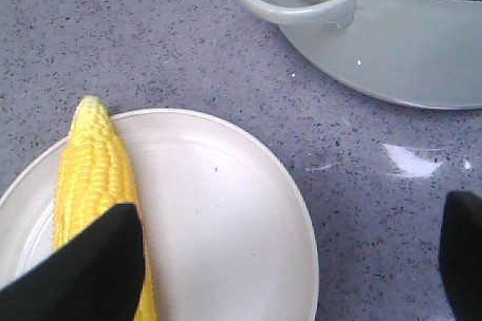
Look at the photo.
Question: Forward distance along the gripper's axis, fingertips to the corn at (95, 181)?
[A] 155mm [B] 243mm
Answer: [A]

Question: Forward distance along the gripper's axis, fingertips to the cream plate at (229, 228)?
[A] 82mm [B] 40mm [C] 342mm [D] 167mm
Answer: [D]

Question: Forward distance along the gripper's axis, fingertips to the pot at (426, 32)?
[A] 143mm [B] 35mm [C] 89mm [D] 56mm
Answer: [A]

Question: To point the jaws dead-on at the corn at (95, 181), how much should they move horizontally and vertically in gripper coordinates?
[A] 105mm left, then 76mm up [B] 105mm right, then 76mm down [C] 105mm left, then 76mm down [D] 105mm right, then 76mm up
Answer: [C]

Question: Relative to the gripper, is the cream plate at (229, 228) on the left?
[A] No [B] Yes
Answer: [B]

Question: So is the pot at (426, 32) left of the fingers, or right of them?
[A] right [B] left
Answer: [A]

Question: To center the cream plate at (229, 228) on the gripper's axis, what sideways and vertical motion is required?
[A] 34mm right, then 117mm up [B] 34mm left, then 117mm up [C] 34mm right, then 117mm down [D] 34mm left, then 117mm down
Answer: [D]

